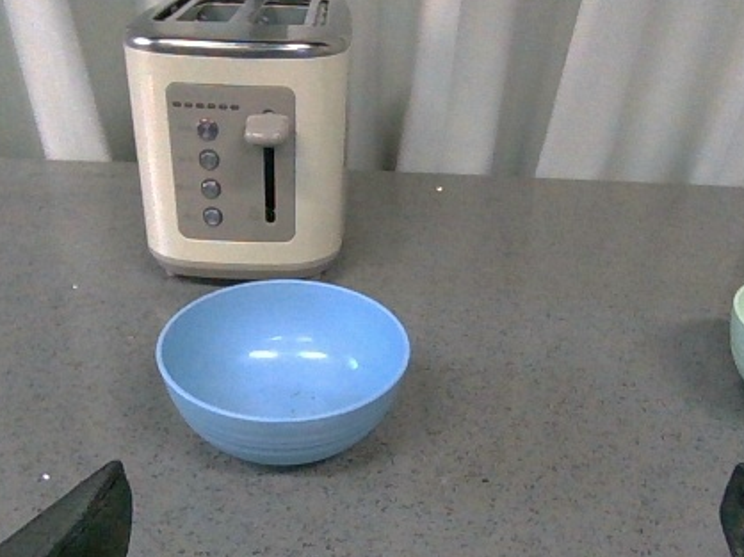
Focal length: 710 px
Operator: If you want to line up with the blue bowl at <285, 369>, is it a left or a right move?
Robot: left
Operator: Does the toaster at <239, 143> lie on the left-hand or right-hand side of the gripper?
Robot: left
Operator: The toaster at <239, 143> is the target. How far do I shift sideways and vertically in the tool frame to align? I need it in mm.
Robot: left 84 millimeters / down 53 millimeters
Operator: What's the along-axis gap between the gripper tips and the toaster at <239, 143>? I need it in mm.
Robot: around 395 millimeters
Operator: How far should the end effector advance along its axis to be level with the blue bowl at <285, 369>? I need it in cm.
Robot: around 29.6 centimeters
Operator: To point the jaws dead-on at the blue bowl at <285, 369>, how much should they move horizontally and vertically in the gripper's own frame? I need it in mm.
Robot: left 51 millimeters / down 167 millimeters
